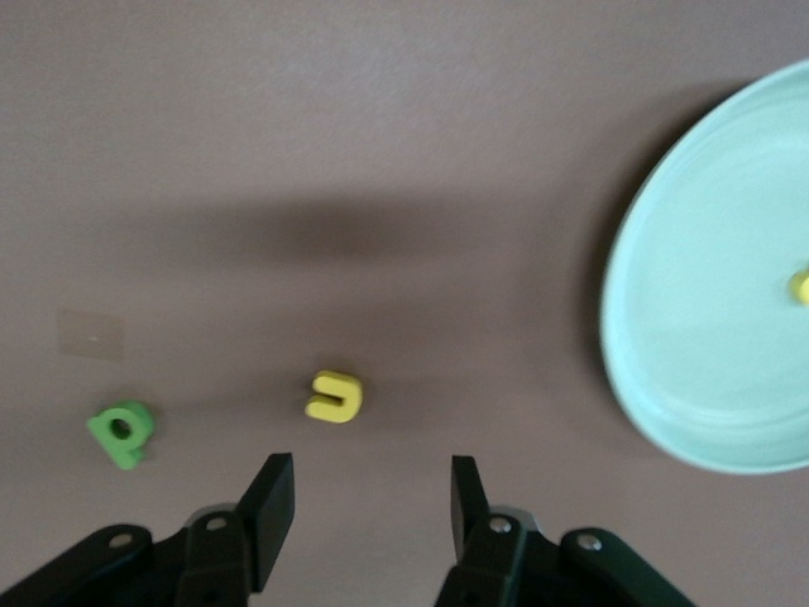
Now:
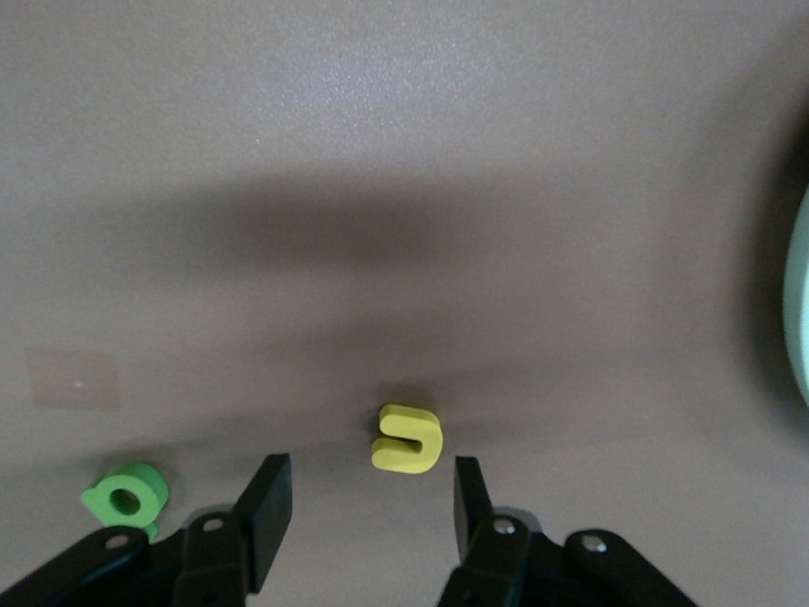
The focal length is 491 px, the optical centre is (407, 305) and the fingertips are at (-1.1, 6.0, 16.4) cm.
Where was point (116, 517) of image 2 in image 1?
[113, 441]
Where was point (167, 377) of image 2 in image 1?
[161, 338]
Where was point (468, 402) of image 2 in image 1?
[382, 370]
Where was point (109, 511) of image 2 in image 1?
[108, 435]
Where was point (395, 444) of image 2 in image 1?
[324, 399]
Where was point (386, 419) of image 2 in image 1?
[319, 379]
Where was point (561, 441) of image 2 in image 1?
[449, 405]
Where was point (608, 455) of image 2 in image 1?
[484, 418]
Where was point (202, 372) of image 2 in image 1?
[188, 336]
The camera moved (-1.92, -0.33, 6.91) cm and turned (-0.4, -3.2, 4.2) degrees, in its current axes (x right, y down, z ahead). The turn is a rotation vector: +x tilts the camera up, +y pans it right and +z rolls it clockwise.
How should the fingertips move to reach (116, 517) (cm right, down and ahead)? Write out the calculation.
Match in image 1: (113, 441)
Lens distortion: small
Corrected for the turn = (113, 441) rotated by (0.4, 3.2, -4.2) degrees = (160, 453)
Disparity in y = 453 - 517 = -64 px
Pixels from centre = 453 - 305 = 148 px
Depth = (focal length * move down - pixels from centre * move ahead) / disparity = (491 * (-0.33) - 148 * 6.91) / (-64) = (-162.03 - 1022.68) / (-64) = -1184.71 / (-64) = 18.5 cm
Right of the camera: about -11.1 cm
Down from the camera: about 8.1 cm
Offset = (right, down, depth) - fingertips = (-11.1, 8.1, 18.5) - (-1.1, 6.0, 16.4) = (-10.0, 2.1, 2.1) cm
Is that point where the fingertips would close? no
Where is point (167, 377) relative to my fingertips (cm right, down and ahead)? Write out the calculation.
Match in image 1: (161, 338)
Lens distortion: small
Corrected for the turn = (161, 338) rotated by (0.4, 3.2, -4.2) degrees = (197, 350)
Disparity in x = 197 - 167 = 30 px
Pixels from centre = 197 - 407 = -210 px
Depth = (focal length * move right - pixels from centre * move ahead) / disparity = (491 * (-1.92) - (-210) * 6.91) / 30 = (-942.72 - (-1451.1)) / 30 = 508.38 / 30 = 16.9 cm
Right of the camera = (x - centre x) * depth / focal length = (167 - 407) * 16.9 / 491 = -8.3 cm
Down from the camera = (y - centre y) * depth / focal length = (377 - 305) * 16.9 / 491 = 2.5 cm
Offset = (right, down, depth) - fingertips = (-8.3, 2.5, 16.9) - (-1.1, 6.0, 16.4) = (-7.2, -3.5, 0.5) cm
Is that point where the fingertips would close? no
